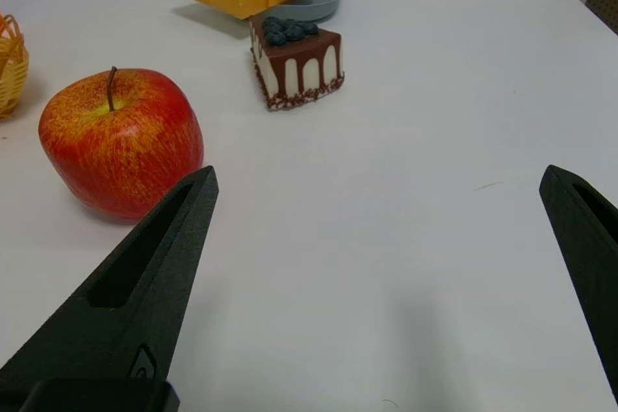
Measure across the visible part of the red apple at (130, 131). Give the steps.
Real size: about 7.4 cm
Edges: (64, 180), (183, 94)
Size in the image = sqrt((183 - 64)^2 + (180 - 94)^2) = 147 px
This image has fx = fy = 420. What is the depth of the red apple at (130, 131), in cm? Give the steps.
Depth = focal length * real size / size in the image = 420 * 7.4 / 147 = 21.1 cm
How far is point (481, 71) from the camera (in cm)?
39.0
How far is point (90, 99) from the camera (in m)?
0.22
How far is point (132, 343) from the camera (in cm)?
7.0
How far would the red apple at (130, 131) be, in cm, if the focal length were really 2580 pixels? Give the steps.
Depth = focal length * real size / size in the image = 2580 * 7.4 / 147 = 129.9 cm
